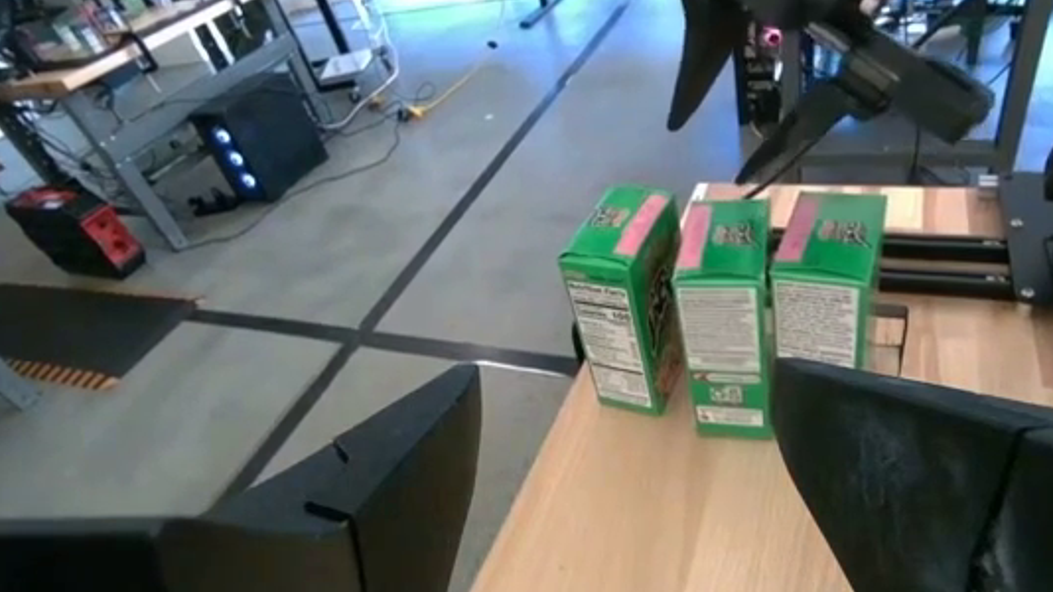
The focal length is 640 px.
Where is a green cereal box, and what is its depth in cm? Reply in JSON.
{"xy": [718, 281], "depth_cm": 30.3}
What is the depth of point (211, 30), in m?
3.286
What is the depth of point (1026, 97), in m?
1.627
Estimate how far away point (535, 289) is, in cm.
214.8
